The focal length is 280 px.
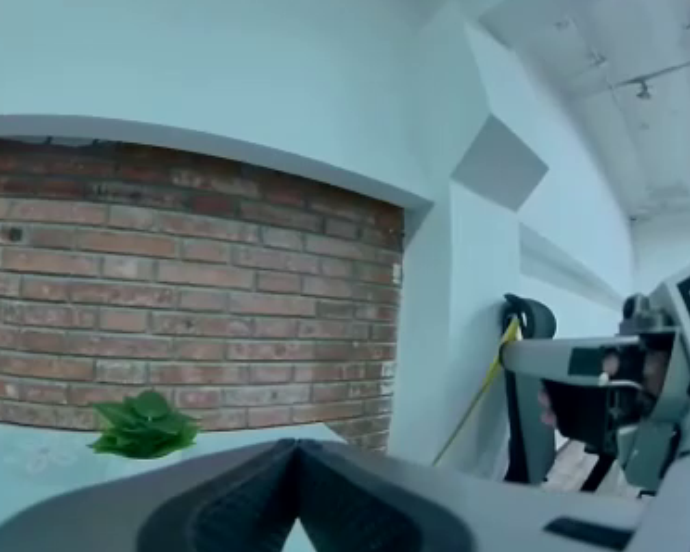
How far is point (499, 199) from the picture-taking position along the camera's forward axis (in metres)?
0.903

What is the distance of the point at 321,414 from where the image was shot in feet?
2.351

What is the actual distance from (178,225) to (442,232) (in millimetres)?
692

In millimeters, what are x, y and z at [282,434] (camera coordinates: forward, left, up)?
(609, 145, -392)

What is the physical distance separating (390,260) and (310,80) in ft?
1.823

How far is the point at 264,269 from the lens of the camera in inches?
26.29

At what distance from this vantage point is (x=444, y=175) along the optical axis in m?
0.801

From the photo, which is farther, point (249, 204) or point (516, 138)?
point (516, 138)

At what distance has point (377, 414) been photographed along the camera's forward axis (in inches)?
32.22

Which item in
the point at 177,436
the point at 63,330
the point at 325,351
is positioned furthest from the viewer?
the point at 325,351

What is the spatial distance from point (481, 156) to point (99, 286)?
102.9cm

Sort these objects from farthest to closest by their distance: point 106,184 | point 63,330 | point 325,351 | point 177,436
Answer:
point 325,351
point 106,184
point 63,330
point 177,436

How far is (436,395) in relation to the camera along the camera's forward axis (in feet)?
2.387

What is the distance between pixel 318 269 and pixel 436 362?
41.7cm

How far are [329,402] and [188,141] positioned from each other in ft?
2.436

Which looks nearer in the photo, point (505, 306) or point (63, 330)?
point (63, 330)

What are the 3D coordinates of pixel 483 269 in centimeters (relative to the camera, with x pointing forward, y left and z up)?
(82.8, -41.9, 2.4)

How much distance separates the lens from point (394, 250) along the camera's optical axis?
0.899 meters

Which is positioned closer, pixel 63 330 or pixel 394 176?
pixel 63 330

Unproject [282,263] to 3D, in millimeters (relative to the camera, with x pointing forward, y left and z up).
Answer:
(696, 157, 32)

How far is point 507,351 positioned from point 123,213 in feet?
2.317

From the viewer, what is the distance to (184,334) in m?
0.549

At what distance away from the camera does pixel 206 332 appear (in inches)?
22.74
